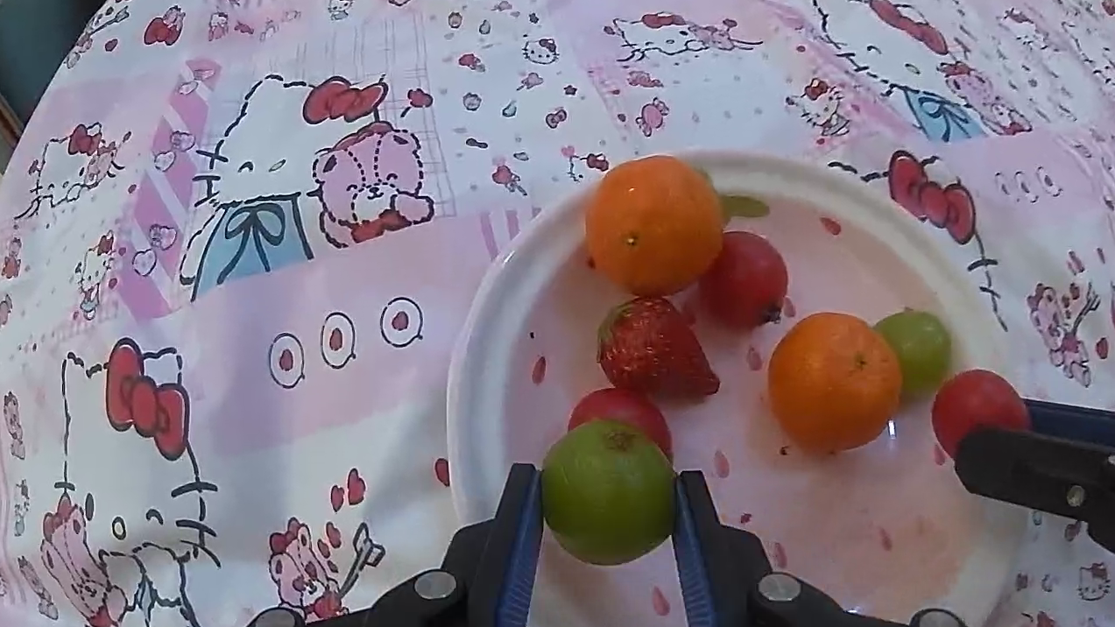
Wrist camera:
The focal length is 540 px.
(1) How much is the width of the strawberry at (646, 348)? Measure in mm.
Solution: 30mm.
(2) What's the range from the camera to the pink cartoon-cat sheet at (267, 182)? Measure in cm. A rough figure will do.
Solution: 18cm.
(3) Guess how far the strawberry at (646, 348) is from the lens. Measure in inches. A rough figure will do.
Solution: 6in.
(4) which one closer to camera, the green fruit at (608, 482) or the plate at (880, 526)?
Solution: The green fruit.
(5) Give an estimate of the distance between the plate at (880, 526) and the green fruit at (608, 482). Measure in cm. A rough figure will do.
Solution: 11cm.
